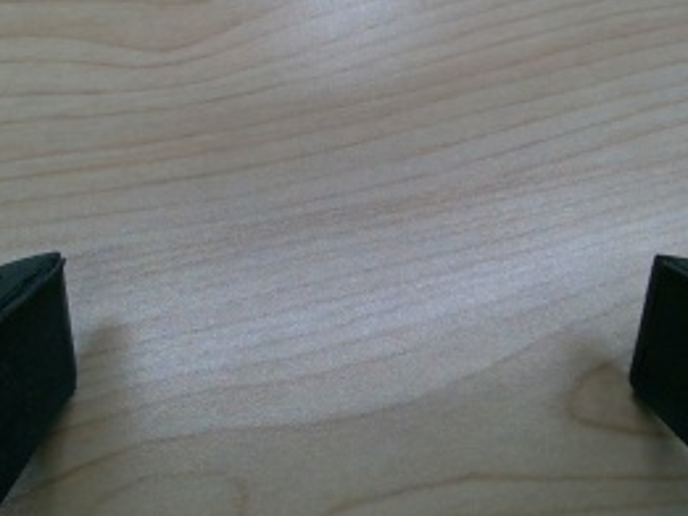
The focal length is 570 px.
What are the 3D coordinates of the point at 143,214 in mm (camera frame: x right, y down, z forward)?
(-39, -9, 109)

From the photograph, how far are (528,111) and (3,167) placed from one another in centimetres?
11.0

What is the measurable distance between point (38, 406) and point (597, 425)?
0.09 metres

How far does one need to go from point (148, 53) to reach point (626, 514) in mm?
127

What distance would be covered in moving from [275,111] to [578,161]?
0.207 ft

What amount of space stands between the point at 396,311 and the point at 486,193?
3.1 cm

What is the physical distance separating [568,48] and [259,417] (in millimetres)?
105

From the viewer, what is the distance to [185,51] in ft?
0.41

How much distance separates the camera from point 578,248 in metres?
0.11

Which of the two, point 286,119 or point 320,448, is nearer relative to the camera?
point 320,448

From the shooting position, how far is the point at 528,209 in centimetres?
11.4

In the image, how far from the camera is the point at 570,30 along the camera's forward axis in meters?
0.14

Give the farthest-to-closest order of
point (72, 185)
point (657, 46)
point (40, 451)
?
point (657, 46), point (72, 185), point (40, 451)

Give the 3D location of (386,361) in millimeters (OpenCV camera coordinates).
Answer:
(7, 18, 100)

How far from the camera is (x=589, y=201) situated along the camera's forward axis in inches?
4.56

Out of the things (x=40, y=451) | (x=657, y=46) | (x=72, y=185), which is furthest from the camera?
(x=657, y=46)

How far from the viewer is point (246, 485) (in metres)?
0.09

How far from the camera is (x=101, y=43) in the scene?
12.6 centimetres

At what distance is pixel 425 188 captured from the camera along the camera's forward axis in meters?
0.12

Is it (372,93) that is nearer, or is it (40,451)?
(40,451)

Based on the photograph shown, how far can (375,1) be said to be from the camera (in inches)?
5.32

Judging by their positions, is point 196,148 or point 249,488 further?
point 196,148

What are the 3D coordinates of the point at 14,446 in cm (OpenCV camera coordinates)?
(-4.1, 2.4, 6.9)
